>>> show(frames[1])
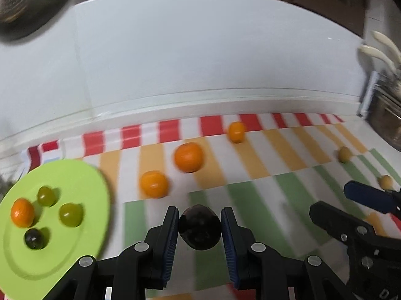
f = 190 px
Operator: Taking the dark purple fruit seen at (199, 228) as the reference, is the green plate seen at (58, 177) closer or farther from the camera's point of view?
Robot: farther
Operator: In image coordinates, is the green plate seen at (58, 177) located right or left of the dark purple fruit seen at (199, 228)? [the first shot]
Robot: left
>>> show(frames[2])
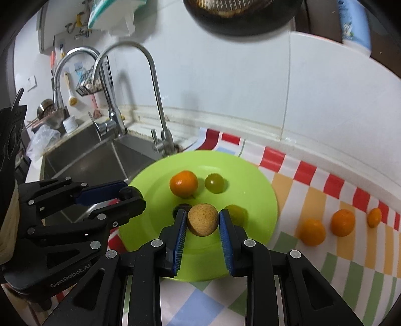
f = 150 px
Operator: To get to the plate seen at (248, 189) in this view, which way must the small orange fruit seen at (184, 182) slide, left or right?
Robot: right
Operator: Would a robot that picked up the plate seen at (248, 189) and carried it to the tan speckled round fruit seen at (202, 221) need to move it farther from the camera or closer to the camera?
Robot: closer
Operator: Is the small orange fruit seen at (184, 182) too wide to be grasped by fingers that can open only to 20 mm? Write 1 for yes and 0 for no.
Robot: 1
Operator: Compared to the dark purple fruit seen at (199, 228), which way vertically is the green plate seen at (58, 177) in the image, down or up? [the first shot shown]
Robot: up
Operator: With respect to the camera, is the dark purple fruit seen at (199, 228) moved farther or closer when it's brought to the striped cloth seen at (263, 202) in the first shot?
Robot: farther
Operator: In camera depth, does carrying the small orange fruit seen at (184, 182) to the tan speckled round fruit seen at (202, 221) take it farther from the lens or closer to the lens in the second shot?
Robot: closer
